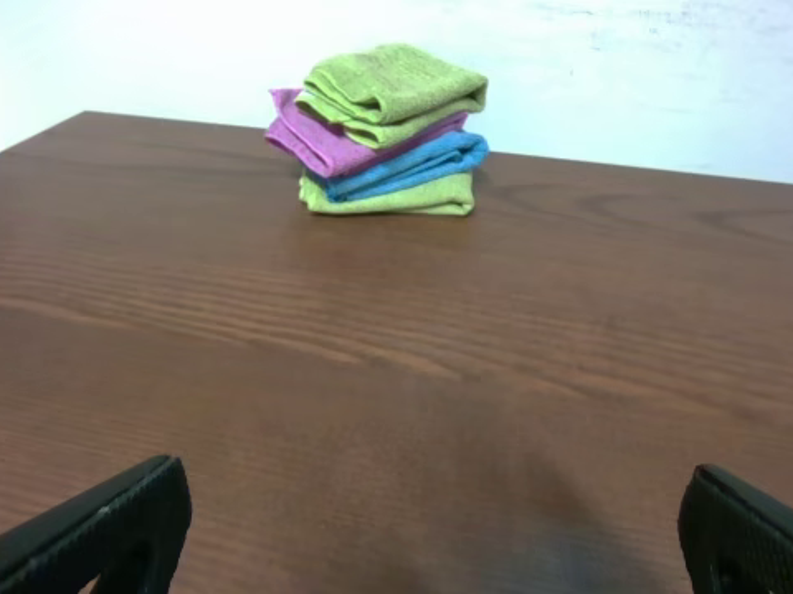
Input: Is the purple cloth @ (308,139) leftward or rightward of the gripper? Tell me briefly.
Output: The purple cloth @ (308,139) is positioned to the gripper's left.
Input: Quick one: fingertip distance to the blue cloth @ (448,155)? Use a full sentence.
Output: The Euclidean distance from the gripper fingertips to the blue cloth @ (448,155) is 41.7 centimeters.
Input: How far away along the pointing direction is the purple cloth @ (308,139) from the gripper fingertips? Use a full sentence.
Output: Along the gripper's pointing direction, the purple cloth @ (308,139) lies ahead of the fingertips by 38.0 centimeters.
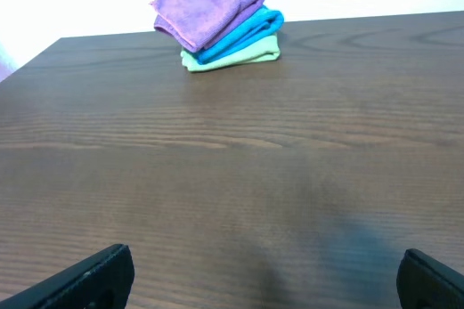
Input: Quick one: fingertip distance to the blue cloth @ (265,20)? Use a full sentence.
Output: The Euclidean distance from the gripper fingertips to the blue cloth @ (265,20) is 42.5 centimeters.
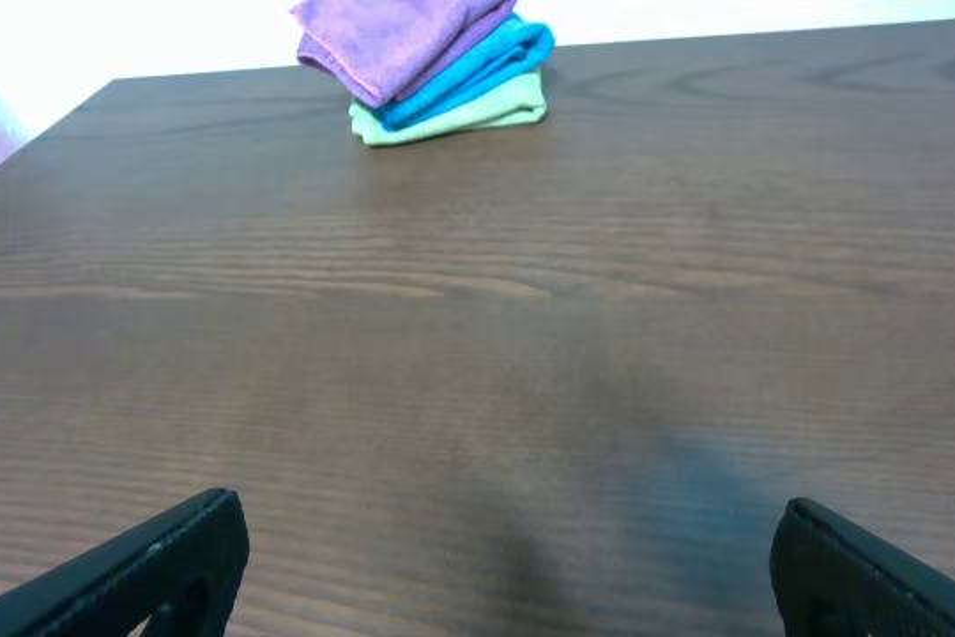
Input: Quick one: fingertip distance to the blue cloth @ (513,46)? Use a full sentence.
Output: The Euclidean distance from the gripper fingertips to the blue cloth @ (513,46) is 42.4 centimeters.
